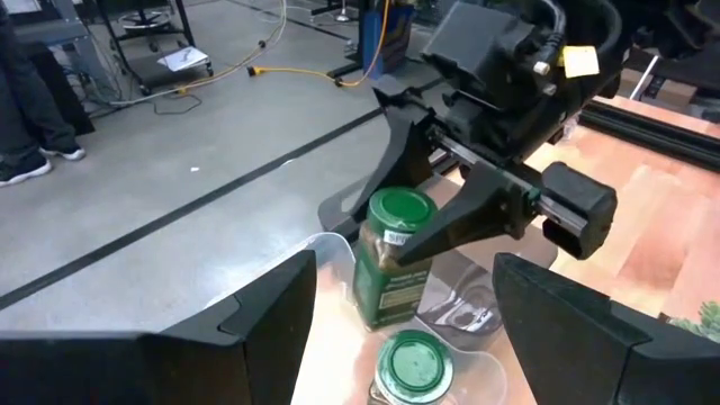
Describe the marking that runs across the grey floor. a long, straight dark line
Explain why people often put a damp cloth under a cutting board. It keeps the board from sliding around while they chop.
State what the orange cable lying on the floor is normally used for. supplying electrical power
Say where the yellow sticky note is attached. on the black robot arm
Is the surface at (288, 87) or the green-lidded spice jar at (393, 253) the nearer one? Answer in JSON. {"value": "green-lidded spice jar at (393, 253)"}
